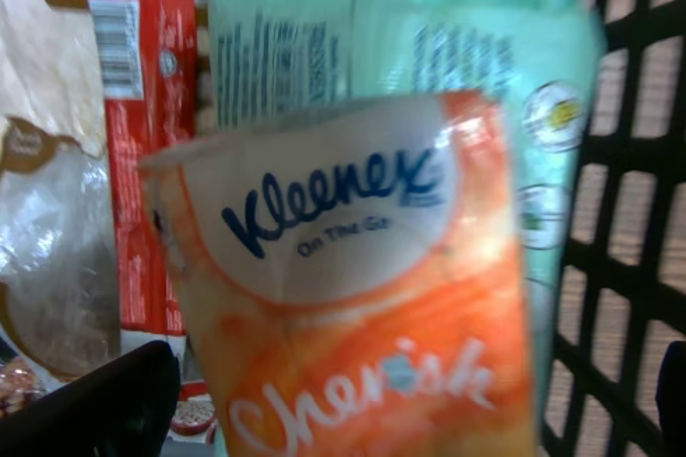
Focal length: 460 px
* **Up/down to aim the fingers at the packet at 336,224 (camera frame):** Up.
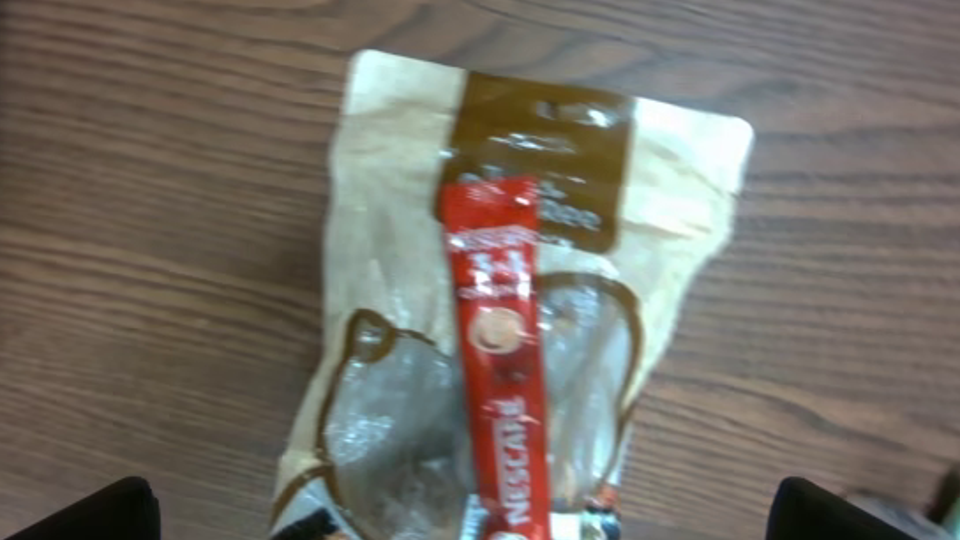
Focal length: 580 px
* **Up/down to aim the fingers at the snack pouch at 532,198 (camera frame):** Up.
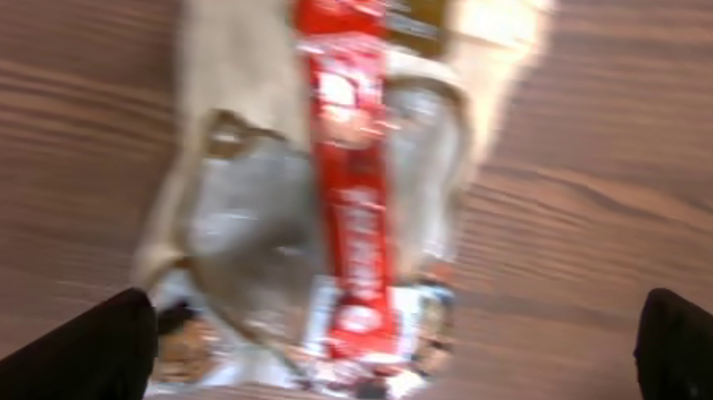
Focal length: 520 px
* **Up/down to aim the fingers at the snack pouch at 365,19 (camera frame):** Up.
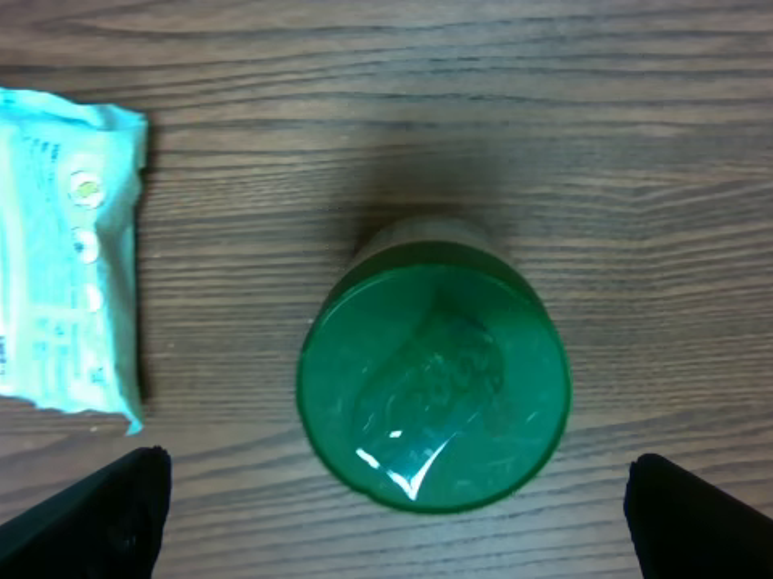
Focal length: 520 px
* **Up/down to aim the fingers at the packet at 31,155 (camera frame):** Up.
